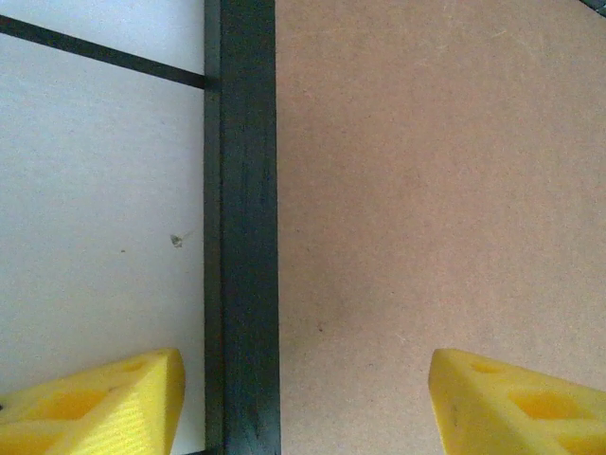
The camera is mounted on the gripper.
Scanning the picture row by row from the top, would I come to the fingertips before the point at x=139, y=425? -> yes
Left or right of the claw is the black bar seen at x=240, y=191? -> left
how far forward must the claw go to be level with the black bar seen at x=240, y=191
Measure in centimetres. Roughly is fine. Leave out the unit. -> 2
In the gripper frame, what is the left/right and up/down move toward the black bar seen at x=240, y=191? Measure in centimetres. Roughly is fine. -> left by 2, then up by 4
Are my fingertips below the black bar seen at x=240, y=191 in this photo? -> yes
